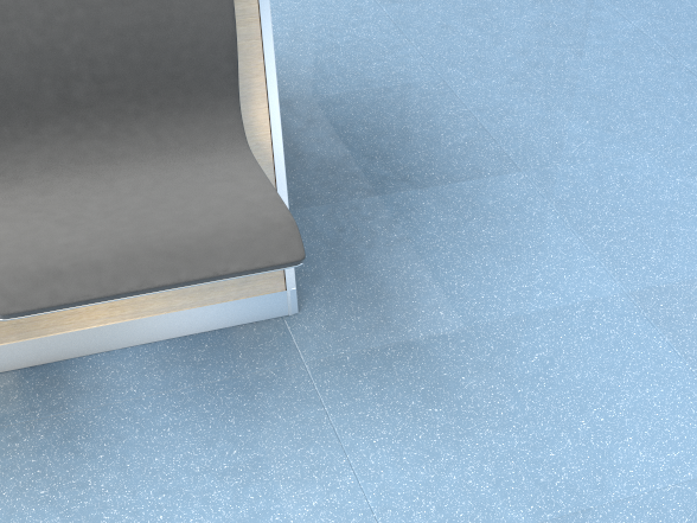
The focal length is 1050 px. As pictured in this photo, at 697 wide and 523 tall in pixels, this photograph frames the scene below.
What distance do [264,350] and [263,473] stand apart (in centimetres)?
32

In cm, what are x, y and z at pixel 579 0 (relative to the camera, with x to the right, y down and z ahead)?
(76, -85, 346)

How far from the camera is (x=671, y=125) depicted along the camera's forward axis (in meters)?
2.86

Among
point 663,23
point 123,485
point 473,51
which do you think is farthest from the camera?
point 663,23

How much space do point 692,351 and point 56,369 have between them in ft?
4.18

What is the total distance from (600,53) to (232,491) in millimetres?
1949

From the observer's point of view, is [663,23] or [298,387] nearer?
[298,387]

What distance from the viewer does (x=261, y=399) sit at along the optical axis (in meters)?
1.98

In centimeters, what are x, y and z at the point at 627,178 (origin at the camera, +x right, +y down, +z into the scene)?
(70, -21, 264)

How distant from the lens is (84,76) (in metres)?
1.84

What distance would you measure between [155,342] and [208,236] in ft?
1.54

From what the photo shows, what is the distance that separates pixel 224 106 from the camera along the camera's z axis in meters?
1.96

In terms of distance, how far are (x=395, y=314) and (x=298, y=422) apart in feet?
1.20

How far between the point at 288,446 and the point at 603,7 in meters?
2.13

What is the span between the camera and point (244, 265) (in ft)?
5.52

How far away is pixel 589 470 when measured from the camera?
189 centimetres

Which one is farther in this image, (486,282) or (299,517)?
(486,282)

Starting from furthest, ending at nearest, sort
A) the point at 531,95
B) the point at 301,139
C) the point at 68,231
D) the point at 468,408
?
the point at 531,95, the point at 301,139, the point at 468,408, the point at 68,231

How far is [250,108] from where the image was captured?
2019 mm

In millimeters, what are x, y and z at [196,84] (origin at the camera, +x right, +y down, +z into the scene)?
(-278, -322, 1922)

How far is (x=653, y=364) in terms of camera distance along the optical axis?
6.94ft

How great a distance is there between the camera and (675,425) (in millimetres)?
1987

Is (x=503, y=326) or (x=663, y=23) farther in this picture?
(x=663, y=23)
